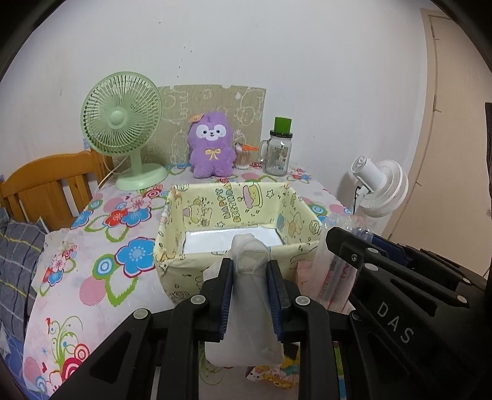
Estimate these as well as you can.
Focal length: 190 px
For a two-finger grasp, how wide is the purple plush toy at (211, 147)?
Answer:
5.2 inches
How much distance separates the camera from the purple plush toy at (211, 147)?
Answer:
20.5 inches
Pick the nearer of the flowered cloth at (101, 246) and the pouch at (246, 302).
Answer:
the pouch
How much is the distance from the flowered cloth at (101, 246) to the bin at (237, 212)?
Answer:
10.8 inches
